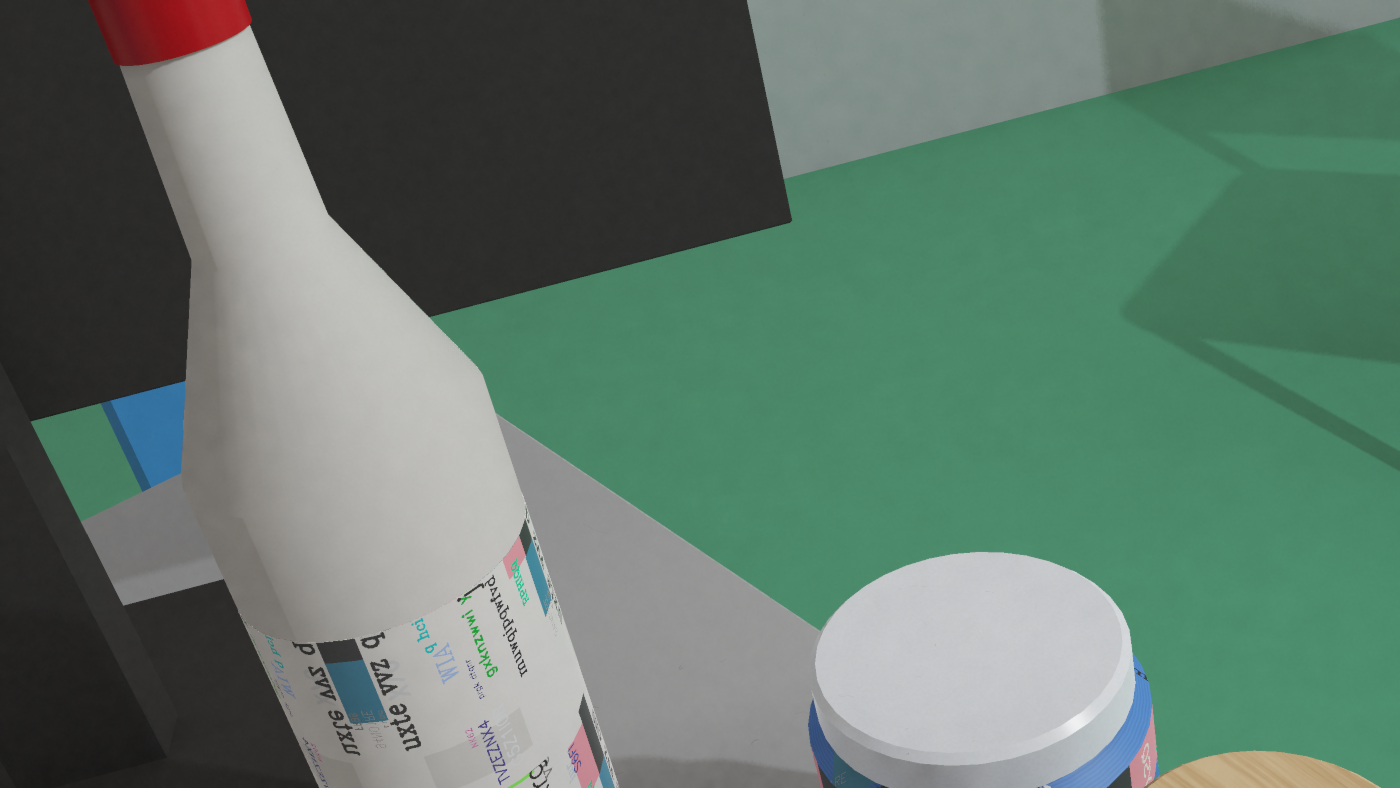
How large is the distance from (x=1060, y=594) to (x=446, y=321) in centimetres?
242.2

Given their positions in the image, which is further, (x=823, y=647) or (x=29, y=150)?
(x=29, y=150)

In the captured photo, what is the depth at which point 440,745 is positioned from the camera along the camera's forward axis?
0.378 metres

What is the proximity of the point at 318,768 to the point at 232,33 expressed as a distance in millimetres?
186

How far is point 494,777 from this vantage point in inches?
15.25

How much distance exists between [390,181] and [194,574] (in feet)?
0.897

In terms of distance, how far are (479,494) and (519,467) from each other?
0.350 metres

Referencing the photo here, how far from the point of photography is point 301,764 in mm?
547

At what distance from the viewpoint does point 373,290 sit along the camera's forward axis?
1.156 ft

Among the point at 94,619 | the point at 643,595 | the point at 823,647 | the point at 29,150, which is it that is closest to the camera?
the point at 823,647

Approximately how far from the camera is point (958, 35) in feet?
9.497

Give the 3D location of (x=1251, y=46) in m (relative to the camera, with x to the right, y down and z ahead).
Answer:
(1.070, -0.674, 2.988)

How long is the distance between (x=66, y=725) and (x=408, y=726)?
0.243 metres

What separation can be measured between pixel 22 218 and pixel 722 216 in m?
0.227

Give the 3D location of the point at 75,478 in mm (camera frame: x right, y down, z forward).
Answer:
(-1025, 139, 2529)

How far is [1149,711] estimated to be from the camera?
1.241ft

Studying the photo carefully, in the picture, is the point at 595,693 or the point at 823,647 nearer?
the point at 823,647

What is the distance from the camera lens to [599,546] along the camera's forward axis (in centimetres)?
64.3

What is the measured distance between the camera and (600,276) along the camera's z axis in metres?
2.769

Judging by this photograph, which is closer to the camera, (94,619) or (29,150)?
(29,150)

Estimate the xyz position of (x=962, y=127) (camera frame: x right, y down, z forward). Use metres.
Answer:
(0.508, -0.516, 2.981)

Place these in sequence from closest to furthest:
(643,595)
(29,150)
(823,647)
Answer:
(823,647) < (29,150) < (643,595)

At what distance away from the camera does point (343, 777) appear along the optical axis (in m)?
0.387
